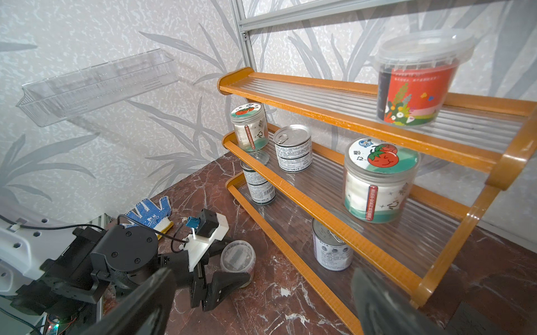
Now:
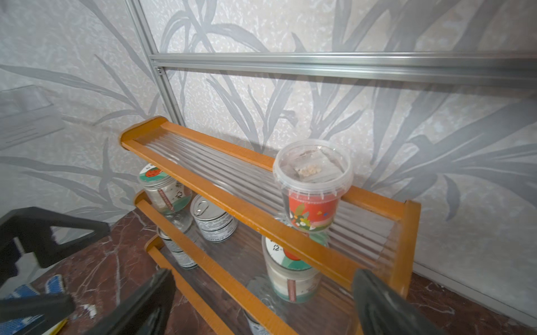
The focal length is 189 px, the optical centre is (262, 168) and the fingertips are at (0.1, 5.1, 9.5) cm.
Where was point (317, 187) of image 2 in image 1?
[429, 54]
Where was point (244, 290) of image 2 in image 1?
[318, 206]
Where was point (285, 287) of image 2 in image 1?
[364, 198]
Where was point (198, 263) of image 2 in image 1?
[273, 192]
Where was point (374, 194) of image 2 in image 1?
[491, 98]
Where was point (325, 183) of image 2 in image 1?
[439, 49]
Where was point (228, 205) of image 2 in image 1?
[319, 112]
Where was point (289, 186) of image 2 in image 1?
[395, 61]
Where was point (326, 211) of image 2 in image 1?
[432, 93]
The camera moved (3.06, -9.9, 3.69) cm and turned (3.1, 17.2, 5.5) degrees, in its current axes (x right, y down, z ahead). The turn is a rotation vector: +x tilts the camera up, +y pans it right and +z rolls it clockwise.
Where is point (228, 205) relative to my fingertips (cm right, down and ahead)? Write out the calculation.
Same point in image 1: (319, 112)
Lens distortion: small, but non-square pixels can throw off triangulation
Estimated depth ≈ 22.5 cm
Right of the camera ≈ -4.0 cm
Down from the camera ≈ 4.1 cm
From the fingertips = (right, down, depth) − fingertips = (-4.0, 4.1, 22.5) − (0.1, 5.1, 9.5) = (-4.1, -1.0, 13.0) cm
Between the fingers? no
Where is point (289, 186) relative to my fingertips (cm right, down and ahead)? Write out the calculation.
Same point in image 1: (395, 61)
Lens distortion: small, but non-square pixels can throw off triangulation
Estimated depth ≈ 15.9 cm
Right of the camera = (x − centre x) × depth / focal length = (289 − 262) × 15.9 / 189 = 2.3 cm
Down from the camera = (y − centre y) × depth / focal length = (186 − 168) × 15.9 / 189 = 1.5 cm
From the fingertips = (right, down, depth) − fingertips = (2.3, 1.5, 15.9) − (0.1, 5.1, 9.5) = (2.2, -3.6, 6.4) cm
Between the fingers? no
